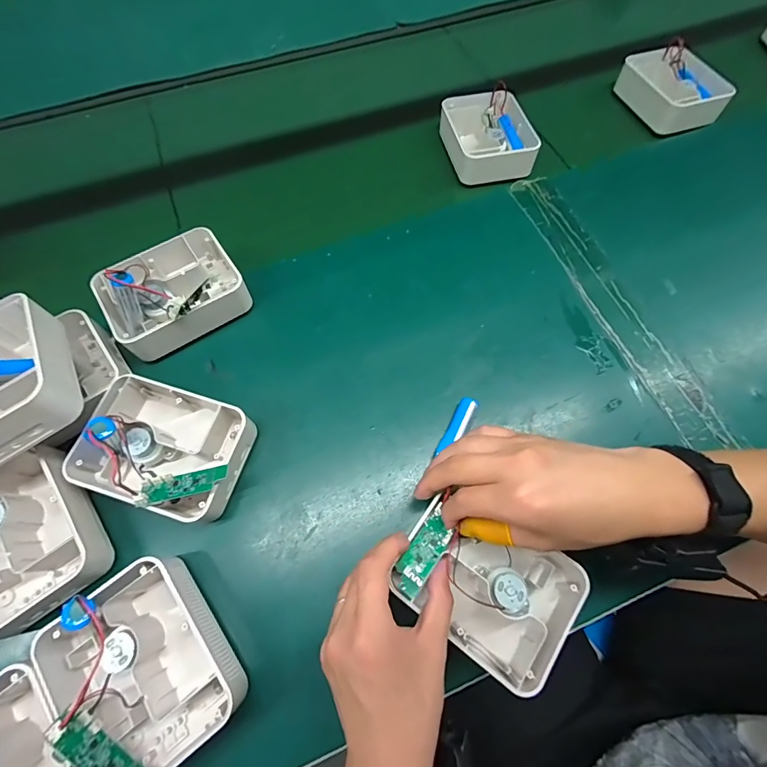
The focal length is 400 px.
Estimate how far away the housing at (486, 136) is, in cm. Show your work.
Opposite edges: (440, 138), (539, 138)
Actual span ≈ 13.0 cm
Span in the image = 539 - 440 = 99 px
Depth = focal length × actual span / span in the image = 400 × 13.0 / 99 = 52.5 cm
